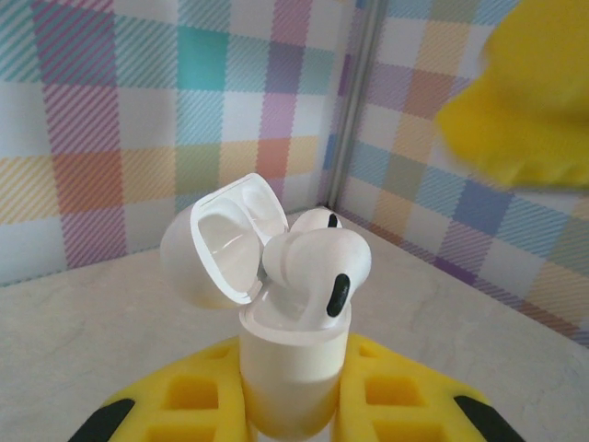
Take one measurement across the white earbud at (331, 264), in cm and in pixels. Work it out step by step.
Actual span ≈ 1.7 cm
Edge pixels: (290, 288), (367, 244)
Span in pixels = √((367 - 290)² + (288 - 244)²) = 89 px
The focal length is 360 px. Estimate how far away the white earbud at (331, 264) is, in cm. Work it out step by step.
Distance = focal length × actual span / span in pixels = 360 × 1.7 / 89 = 6.9 cm
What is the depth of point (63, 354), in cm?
39.2
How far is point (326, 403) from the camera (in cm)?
6.7
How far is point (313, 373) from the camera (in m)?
0.062
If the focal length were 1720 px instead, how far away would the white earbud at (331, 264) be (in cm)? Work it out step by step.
Distance = focal length × actual span / span in pixels = 1720 × 1.7 / 89 = 32.9 cm
